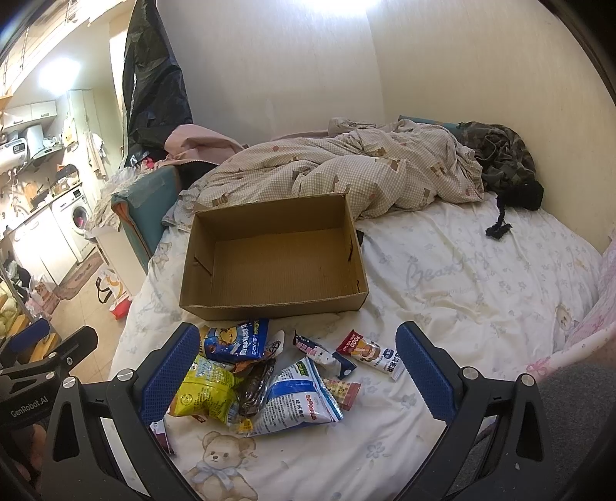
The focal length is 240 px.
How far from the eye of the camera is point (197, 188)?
0.92 m

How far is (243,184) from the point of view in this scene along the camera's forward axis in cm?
78.8

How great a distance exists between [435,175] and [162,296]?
81.6cm

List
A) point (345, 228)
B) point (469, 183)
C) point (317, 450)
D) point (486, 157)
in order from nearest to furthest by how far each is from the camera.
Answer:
point (317, 450) < point (345, 228) < point (469, 183) < point (486, 157)

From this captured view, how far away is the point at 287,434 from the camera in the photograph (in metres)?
0.23

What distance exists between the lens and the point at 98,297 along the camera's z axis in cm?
107.4

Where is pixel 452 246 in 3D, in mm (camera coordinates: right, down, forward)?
(341, -22, 445)

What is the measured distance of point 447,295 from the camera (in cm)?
34.6

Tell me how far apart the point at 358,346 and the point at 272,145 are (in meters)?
0.76

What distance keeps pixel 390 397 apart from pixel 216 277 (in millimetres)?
377

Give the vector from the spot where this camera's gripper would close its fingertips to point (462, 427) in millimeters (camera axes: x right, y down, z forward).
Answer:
(43, 10, -90)

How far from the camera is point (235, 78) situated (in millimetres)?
1343

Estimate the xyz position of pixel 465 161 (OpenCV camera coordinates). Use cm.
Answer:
(56.7, -32.2, 61.4)

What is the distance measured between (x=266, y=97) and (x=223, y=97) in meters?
0.32

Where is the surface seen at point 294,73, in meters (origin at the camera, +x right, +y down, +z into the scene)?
(-0.031, -1.355, 1.382)

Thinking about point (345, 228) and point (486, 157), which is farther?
point (486, 157)

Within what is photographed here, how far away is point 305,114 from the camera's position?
1.57 meters

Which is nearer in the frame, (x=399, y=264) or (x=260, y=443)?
(x=260, y=443)

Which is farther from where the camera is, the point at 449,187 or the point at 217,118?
the point at 217,118

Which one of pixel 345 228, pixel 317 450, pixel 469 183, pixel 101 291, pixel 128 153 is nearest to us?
pixel 317 450

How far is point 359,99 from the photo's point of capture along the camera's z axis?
1.53m

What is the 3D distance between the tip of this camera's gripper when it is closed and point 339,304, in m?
0.22

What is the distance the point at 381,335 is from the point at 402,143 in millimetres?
628

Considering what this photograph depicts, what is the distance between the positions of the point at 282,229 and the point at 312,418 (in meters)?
0.35

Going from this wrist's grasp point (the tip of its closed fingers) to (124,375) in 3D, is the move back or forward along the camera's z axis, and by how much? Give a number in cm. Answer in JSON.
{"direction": "back", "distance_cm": 6.8}

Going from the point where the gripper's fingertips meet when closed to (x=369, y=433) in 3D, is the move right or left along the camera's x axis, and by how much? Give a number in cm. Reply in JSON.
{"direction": "right", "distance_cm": 8.2}

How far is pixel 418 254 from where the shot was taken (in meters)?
0.45
